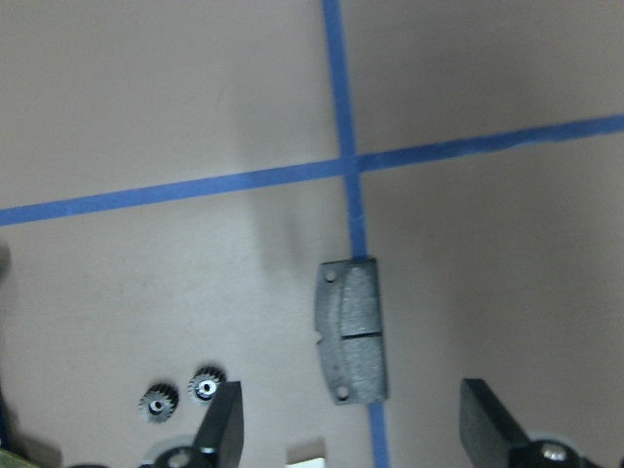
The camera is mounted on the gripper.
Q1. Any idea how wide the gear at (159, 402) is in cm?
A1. 2.0 centimetres

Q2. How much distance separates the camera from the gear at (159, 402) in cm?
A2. 27.6 centimetres

